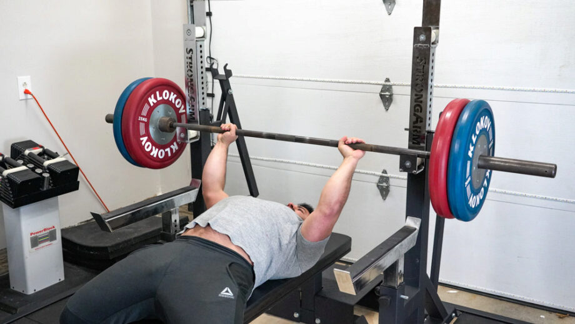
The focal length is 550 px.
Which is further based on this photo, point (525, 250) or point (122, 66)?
point (122, 66)

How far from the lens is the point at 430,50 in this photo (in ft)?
6.57

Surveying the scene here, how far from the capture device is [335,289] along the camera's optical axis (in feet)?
8.61

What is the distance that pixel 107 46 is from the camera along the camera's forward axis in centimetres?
371

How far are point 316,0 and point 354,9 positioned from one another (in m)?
0.26

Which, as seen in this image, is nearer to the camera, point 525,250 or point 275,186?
point 525,250

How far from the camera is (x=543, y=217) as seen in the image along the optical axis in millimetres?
2766

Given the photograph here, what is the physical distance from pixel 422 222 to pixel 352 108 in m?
1.17

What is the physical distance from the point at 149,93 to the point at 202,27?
40cm

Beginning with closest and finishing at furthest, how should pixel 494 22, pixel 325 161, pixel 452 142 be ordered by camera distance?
pixel 452 142 < pixel 494 22 < pixel 325 161

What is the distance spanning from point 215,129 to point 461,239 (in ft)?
4.85

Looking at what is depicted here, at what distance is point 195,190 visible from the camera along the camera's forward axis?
8.86 feet

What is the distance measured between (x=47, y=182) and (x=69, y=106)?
891 millimetres

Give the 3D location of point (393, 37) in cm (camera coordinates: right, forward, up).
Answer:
(57, 295, 66)

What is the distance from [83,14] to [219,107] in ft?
3.53

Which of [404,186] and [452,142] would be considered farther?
[404,186]

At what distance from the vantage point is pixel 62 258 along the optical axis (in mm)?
2951

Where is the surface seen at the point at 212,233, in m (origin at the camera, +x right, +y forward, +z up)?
(-0.28, 2.05, -0.27)

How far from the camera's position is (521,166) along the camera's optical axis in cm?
179

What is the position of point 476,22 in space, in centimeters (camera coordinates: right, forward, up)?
(94, 274, 69)

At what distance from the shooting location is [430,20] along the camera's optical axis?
2021 mm

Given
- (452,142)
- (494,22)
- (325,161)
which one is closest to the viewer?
(452,142)

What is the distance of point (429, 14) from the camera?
2.02m
